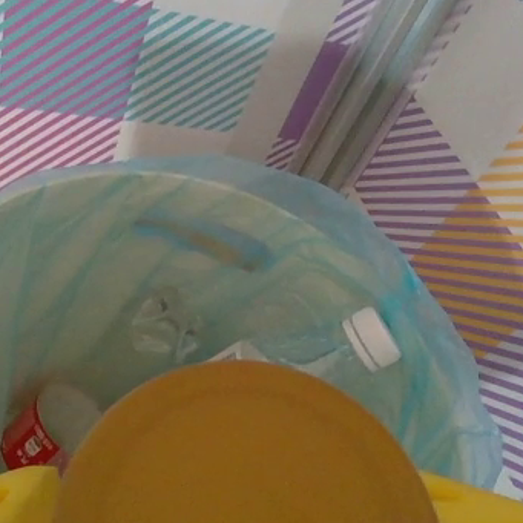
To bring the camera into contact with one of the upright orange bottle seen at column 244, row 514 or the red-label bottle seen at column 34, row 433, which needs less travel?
The upright orange bottle.
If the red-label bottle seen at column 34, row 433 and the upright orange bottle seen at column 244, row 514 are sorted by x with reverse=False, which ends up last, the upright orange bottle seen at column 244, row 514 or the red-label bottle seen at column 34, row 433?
The upright orange bottle.
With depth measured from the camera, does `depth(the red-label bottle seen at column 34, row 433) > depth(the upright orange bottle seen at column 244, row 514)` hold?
Yes.
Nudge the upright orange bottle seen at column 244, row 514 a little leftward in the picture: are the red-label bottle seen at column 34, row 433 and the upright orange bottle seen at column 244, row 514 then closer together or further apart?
Closer together.
